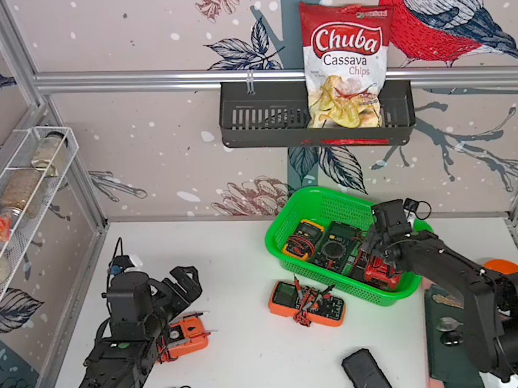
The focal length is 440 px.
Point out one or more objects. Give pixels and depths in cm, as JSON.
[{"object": "black flat case", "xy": [370, 381], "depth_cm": 88.7}, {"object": "Chuba cassava chips bag", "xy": [346, 85], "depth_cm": 85.1}]
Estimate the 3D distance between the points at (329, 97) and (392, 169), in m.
0.385
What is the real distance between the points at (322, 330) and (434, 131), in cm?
57.6
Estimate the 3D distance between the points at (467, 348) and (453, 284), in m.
0.097
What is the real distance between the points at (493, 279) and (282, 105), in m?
0.582
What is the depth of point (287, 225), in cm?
112.7
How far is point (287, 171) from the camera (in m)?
1.181
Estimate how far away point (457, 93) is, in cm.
101.9
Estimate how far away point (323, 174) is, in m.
1.194
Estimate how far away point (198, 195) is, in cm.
123.1
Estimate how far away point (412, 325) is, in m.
0.999
